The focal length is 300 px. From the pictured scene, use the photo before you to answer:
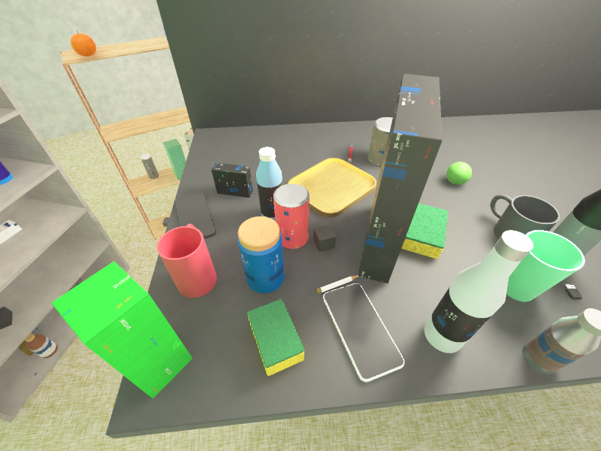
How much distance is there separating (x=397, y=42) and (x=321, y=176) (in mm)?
444

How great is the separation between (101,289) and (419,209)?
575 mm

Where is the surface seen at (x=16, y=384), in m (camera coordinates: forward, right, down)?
(1.212, -1.150, 0.644)

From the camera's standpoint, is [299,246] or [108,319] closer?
[108,319]

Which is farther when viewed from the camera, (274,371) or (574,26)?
(574,26)

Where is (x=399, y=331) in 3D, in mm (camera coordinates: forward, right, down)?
(490, 162, 173)

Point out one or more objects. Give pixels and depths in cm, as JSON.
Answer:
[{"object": "sponge", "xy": [427, 231], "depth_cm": 59.3}, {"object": "can", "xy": [292, 214], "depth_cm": 53.7}, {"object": "cup", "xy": [541, 273], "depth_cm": 46.2}, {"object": "phone", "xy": [195, 213], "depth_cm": 67.1}]

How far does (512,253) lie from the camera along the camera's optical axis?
12.45 inches

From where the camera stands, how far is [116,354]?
327mm

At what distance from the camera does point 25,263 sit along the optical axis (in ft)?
3.58

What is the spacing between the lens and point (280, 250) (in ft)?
1.59

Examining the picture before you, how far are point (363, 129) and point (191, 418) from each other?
0.86 m

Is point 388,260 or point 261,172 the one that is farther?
point 261,172

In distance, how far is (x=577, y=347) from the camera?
0.38 metres

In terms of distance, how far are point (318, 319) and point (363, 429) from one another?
887mm

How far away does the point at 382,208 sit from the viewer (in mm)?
435

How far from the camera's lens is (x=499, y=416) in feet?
3.77

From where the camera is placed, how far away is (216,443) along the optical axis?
1091 millimetres
